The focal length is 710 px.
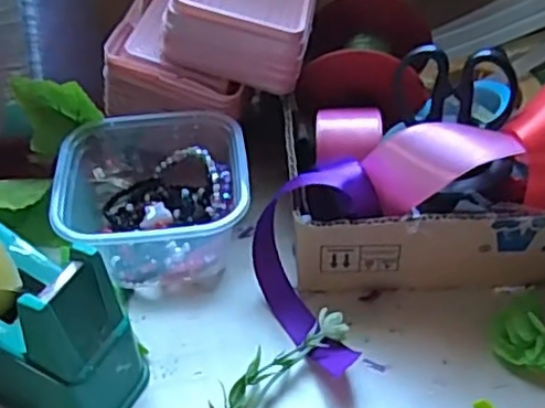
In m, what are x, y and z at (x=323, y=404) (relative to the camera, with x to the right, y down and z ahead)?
(0.029, 0.112, 0.392)

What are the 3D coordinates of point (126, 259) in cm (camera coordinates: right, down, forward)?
(-9.4, 3.6, 45.4)

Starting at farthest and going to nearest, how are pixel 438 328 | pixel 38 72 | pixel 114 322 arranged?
pixel 38 72, pixel 438 328, pixel 114 322

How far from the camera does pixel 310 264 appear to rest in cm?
43.1

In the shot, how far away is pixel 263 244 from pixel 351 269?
57mm

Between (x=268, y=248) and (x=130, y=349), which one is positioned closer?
(x=130, y=349)

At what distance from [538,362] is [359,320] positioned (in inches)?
4.03

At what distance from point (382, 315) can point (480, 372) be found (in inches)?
2.57

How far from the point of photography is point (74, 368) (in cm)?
34.3

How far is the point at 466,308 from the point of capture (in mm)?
432

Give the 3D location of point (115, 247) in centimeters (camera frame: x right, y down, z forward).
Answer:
(-10.2, 2.8, 45.6)

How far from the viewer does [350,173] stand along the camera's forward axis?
0.42m

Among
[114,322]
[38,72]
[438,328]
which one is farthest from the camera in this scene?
[38,72]

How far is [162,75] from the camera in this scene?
0.48m

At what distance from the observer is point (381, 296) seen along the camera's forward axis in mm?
443

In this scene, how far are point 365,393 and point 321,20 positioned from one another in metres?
0.27

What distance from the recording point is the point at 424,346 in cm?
41.2

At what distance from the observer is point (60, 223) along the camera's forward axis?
0.41 m

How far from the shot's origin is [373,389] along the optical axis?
395 mm

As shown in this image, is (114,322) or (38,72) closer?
(114,322)

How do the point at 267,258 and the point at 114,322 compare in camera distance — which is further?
the point at 267,258

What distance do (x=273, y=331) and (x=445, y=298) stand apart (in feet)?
0.36

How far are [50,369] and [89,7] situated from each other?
30.3 centimetres
